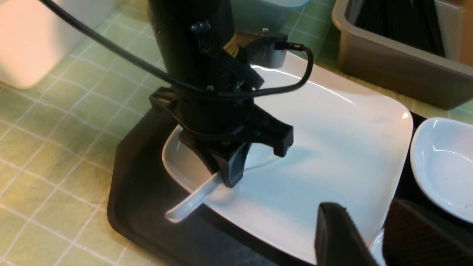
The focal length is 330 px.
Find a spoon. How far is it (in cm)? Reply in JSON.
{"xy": [190, 205], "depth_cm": 32.8}
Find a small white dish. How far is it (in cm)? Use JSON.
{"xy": [440, 159], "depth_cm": 40.6}
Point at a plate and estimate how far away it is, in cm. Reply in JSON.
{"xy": [332, 154], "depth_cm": 40.0}
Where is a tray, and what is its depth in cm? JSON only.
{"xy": [140, 192], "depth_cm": 36.0}
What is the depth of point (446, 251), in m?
0.082
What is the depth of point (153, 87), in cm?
43.7
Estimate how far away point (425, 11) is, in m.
0.540
